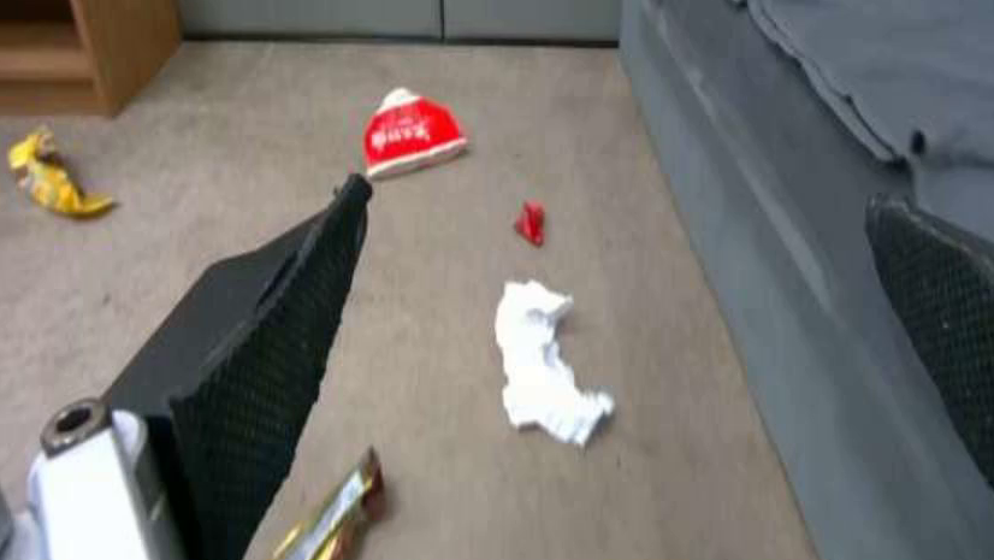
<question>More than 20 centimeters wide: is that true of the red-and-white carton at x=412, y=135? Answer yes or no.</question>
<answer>no</answer>
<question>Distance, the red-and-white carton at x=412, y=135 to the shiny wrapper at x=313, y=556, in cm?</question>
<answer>Best guess: 55.5 centimeters.</answer>
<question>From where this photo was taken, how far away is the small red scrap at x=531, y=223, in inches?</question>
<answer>I'd say 32.7 inches.</answer>
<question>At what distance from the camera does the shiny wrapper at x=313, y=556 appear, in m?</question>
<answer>Roughly 0.470 meters.</answer>
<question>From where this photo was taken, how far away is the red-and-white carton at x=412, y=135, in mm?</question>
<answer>Around 932 millimeters.</answer>
